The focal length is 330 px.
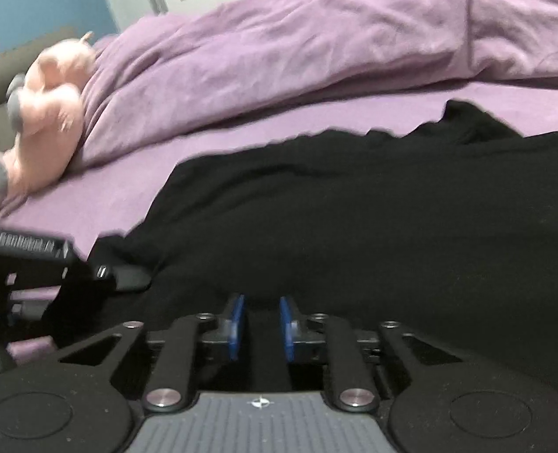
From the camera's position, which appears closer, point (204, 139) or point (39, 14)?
point (204, 139)

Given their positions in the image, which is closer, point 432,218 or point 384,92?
point 432,218

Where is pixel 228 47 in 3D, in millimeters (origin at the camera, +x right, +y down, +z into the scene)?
(-86, -317, 510)

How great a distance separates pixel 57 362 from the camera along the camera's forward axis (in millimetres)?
58

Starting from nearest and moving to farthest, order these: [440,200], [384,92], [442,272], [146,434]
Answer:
[146,434] → [442,272] → [440,200] → [384,92]

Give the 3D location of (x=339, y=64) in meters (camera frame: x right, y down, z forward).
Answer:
(0.088, -0.227, 0.413)

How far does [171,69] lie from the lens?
53.0 cm

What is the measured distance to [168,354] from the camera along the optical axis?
0.237 ft

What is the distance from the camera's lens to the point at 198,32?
1.916 feet

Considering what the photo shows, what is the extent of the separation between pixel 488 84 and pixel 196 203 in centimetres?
41.4

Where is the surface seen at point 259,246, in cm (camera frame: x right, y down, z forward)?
(-1.1, 1.2, 18.5)

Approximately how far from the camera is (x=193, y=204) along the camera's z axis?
0.236 metres

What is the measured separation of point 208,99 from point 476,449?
0.539 meters

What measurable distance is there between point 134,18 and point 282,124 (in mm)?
2210

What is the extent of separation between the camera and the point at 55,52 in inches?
21.61

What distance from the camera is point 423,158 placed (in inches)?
9.66

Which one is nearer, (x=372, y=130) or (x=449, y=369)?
(x=449, y=369)

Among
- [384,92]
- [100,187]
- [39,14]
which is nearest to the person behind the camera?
[384,92]

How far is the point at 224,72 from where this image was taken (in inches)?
19.16

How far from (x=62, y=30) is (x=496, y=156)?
197.9 cm

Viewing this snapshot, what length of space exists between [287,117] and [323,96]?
6.4 centimetres

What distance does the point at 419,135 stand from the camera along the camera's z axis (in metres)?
0.275

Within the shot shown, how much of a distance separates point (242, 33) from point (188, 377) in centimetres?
59.8
